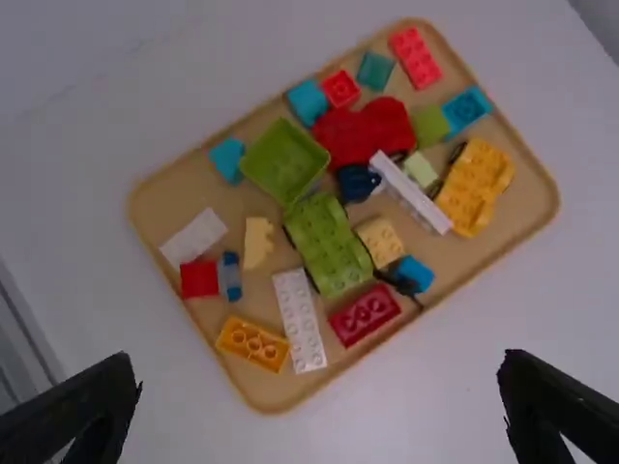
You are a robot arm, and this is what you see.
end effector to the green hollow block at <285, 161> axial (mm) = 282
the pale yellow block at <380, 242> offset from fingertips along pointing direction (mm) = 254
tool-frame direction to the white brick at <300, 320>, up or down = down
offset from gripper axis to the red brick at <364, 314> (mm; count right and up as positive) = (43, -151)
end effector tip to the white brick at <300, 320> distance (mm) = 271
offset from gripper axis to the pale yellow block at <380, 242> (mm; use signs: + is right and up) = (60, -93)
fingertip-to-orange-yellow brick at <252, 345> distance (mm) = 270
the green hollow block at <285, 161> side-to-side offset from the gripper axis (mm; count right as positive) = -31
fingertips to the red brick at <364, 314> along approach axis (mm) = 217
